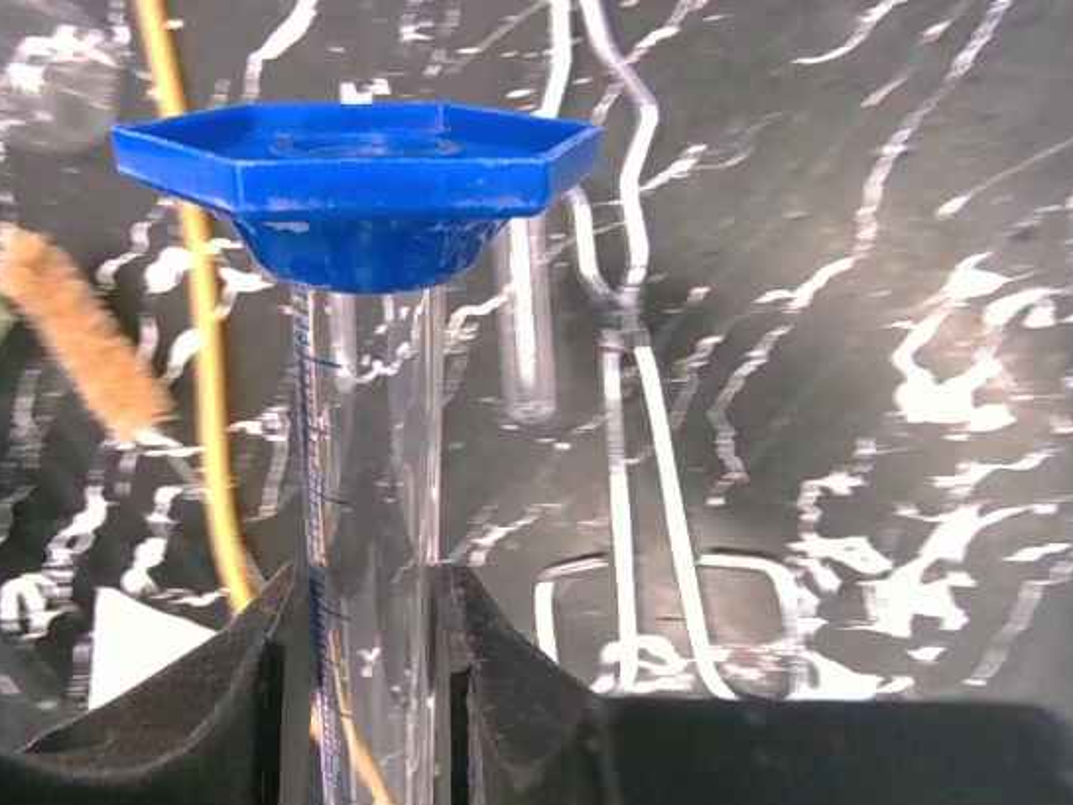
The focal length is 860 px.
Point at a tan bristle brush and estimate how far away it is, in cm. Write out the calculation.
Position in the image: (46, 286)
Endpoints: (1, 229), (151, 429)
Size in the image = √((151 − 1)² + (429 − 229)²) = 250 px
Real size ≈ 9.4 cm
Depth = focal length × real size / size in the image = 860 × 9.4 / 250 = 32.3 cm
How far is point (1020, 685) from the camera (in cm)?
21.8
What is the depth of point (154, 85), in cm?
30.8
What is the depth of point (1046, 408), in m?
0.21
